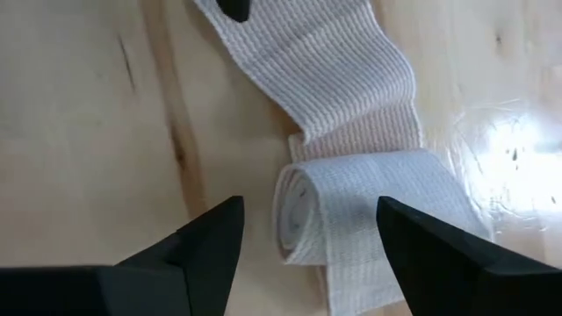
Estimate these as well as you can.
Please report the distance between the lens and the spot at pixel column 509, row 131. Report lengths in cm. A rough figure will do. 18
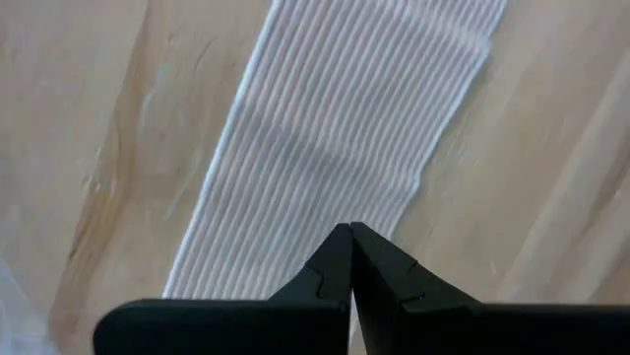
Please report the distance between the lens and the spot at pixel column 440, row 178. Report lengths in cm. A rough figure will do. 13
